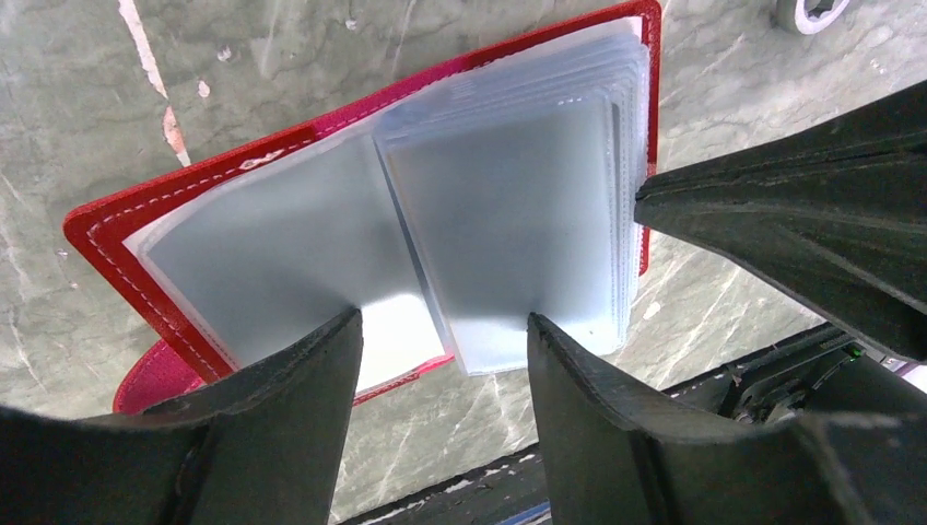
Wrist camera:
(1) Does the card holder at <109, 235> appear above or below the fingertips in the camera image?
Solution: above
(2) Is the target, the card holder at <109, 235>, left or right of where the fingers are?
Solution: left
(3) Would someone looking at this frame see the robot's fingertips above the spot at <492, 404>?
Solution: yes
